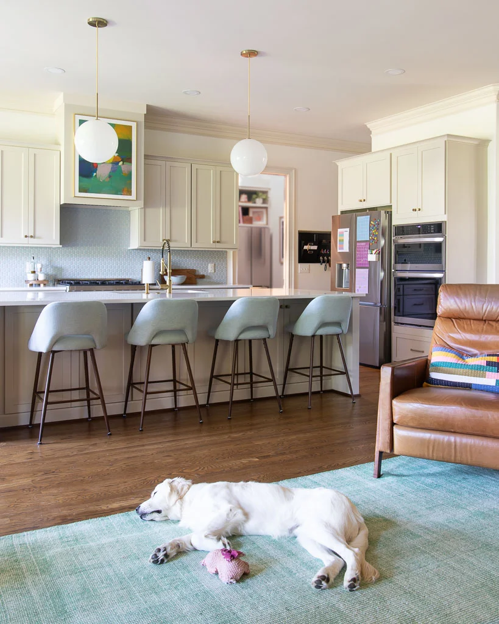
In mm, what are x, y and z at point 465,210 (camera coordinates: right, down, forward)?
(2040, -959, 5480)

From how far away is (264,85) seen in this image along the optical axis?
5.39 meters

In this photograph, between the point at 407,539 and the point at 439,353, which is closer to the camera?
the point at 407,539

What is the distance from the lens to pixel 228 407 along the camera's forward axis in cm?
439

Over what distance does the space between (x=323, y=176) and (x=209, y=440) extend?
506cm

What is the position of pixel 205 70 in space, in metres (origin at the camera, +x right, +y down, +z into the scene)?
(-0.38, -2.07, 4.96)

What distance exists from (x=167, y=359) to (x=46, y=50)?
2.60 m

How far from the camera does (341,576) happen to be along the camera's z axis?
1.97 m

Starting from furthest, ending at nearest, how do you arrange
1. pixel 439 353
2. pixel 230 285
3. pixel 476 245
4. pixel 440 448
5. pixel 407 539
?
pixel 230 285
pixel 476 245
pixel 439 353
pixel 440 448
pixel 407 539

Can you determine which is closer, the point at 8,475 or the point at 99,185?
the point at 8,475

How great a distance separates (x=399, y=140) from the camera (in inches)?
256

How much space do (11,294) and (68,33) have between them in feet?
6.32

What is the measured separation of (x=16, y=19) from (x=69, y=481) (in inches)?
122

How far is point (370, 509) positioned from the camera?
8.29ft

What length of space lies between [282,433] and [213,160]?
4.03 m

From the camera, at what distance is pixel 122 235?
652 centimetres

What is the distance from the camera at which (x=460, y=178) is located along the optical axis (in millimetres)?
5461

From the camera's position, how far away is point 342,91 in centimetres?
555

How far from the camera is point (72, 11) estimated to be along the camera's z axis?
382cm

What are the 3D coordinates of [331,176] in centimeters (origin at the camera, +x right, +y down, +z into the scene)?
(109, -182, 777)

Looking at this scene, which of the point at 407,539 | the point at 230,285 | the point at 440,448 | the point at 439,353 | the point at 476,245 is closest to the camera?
the point at 407,539

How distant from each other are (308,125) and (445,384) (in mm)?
4522

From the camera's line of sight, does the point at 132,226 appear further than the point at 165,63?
Yes
